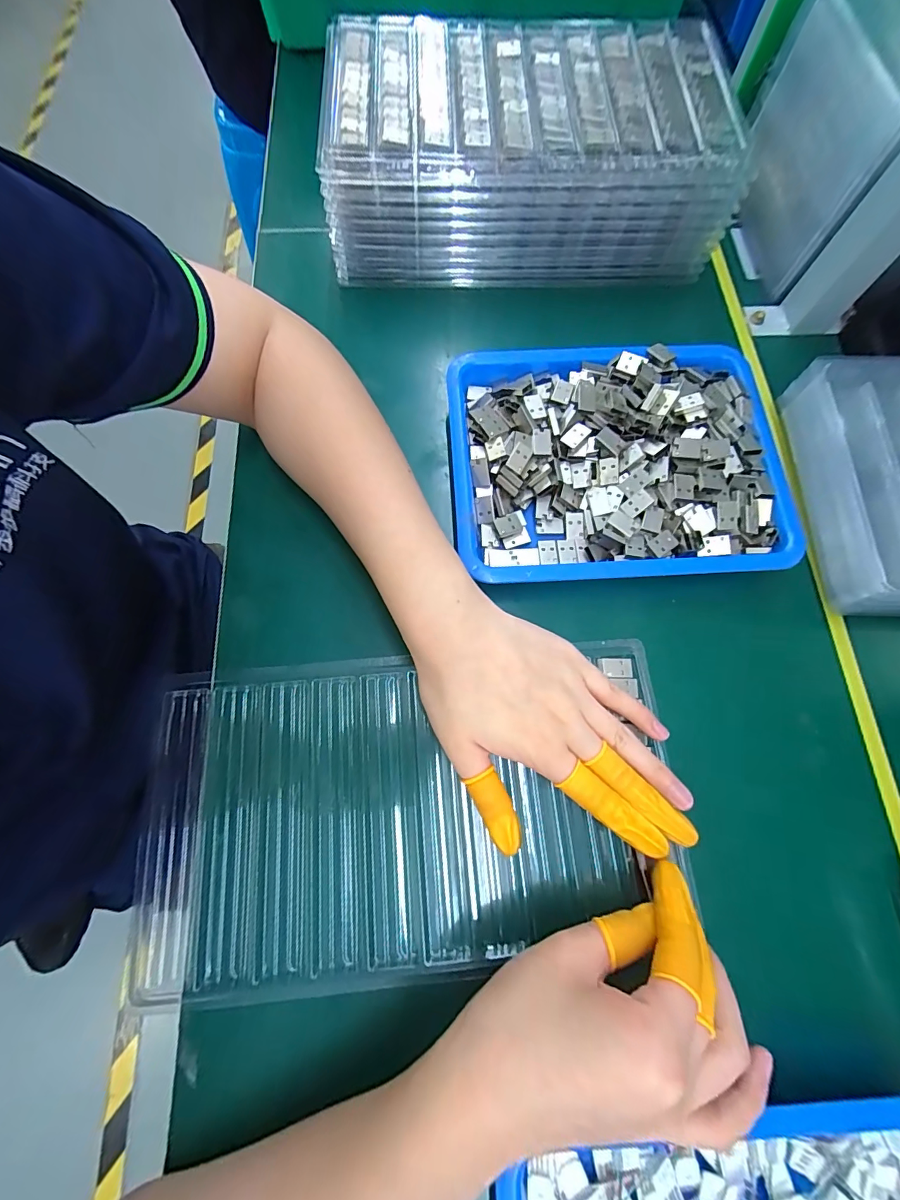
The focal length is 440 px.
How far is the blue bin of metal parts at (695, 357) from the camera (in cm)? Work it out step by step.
Endpoints: (452, 469), (779, 455)
Actual span ≈ 22.1 cm
Apparent span = √((779 - 452)² + (469 - 455)²) = 327 px
Distance from the camera = focal length · actual span / apparent span = 440 · 22.1 / 327 = 29.7 cm
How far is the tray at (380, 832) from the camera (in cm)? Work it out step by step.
Endpoints: (132, 924), (646, 863)
Actual span ≈ 29.5 cm
Apparent span = √((646 - 132)² + (924 - 863)²) = 518 px
Distance from the camera = focal length · actual span / apparent span = 440 · 29.5 / 518 = 25.1 cm
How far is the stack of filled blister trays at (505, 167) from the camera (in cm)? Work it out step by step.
Endpoints: (318, 146), (750, 151)
Actual span ≈ 35.3 cm
Apparent span = √((750 - 318)² + (151 - 146)²) = 432 px
Distance from the camera = focal length · actual span / apparent span = 440 · 35.3 / 432 = 36.0 cm
